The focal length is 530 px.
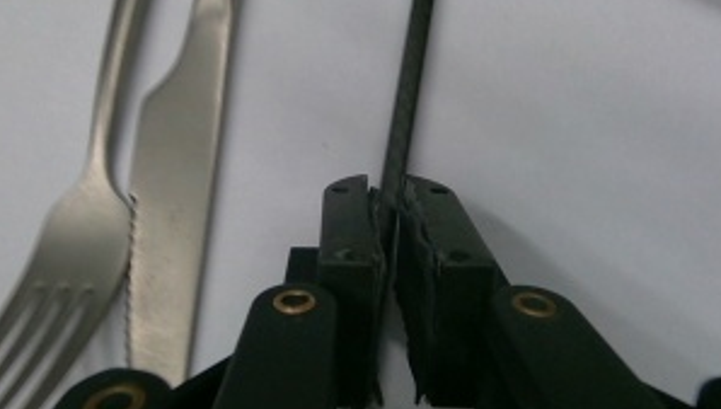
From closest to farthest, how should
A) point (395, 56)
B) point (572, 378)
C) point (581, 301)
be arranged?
point (572, 378), point (581, 301), point (395, 56)

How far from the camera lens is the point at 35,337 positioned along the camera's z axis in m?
0.113

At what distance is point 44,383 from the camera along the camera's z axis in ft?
0.361

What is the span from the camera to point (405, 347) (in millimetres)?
92

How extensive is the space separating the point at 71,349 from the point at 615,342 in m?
0.112

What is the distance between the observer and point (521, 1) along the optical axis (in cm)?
13.1

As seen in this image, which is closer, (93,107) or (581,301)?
(581,301)

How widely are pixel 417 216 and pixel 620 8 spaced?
0.282 ft

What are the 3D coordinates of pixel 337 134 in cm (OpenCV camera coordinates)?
(-0.5, -1.7, 12.3)

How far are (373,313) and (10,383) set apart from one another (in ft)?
0.293

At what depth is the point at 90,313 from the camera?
0.373 ft

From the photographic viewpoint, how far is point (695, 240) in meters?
0.111

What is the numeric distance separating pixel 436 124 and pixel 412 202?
40mm

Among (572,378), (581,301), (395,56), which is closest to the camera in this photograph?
(572,378)

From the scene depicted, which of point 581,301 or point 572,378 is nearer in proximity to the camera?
point 572,378

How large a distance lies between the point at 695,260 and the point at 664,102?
1.40 inches

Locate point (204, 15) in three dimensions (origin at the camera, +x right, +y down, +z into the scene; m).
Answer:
(-0.042, -0.051, 0.136)

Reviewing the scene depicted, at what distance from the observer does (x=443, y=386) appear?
73mm

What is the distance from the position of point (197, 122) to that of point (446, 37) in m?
0.065

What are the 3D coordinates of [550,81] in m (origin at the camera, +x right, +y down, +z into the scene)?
(0.044, -0.029, 0.124)

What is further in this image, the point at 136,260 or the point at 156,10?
the point at 156,10

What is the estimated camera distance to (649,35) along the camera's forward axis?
0.126 meters

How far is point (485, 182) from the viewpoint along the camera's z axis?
0.118 meters
